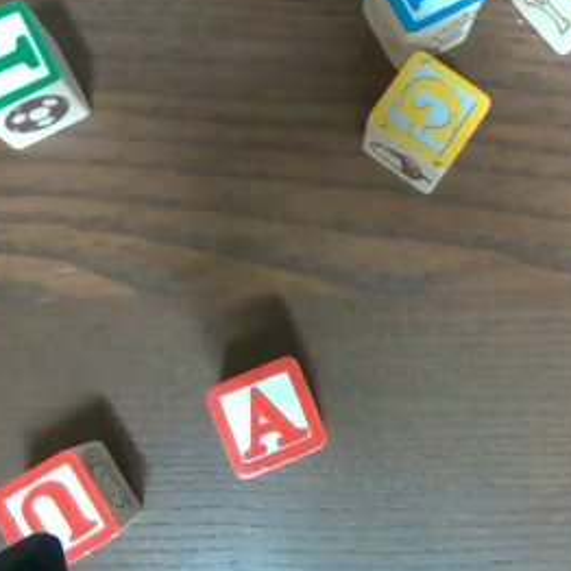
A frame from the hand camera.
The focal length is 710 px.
width of the yellow-topped cube at pixel (430, 110) (inches) = 1.2
the yellow-topped cube at pixel (430, 110) z distance from camera (inches) = 8.9
